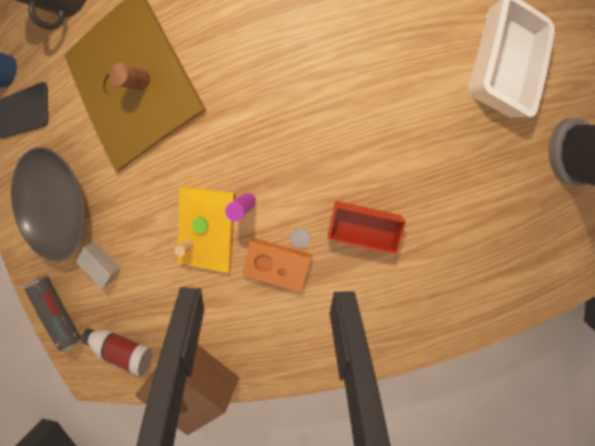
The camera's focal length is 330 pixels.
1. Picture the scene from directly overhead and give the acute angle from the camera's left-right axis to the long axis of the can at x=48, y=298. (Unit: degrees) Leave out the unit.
67
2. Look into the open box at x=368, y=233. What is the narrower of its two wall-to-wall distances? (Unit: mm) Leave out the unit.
35
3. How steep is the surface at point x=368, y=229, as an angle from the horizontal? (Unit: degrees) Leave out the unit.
0
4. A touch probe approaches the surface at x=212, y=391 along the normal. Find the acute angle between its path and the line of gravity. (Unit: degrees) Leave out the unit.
89
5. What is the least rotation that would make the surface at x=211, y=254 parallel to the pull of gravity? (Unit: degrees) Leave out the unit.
90
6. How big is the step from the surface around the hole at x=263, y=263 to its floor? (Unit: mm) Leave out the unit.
8
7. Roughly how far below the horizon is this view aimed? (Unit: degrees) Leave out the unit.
74
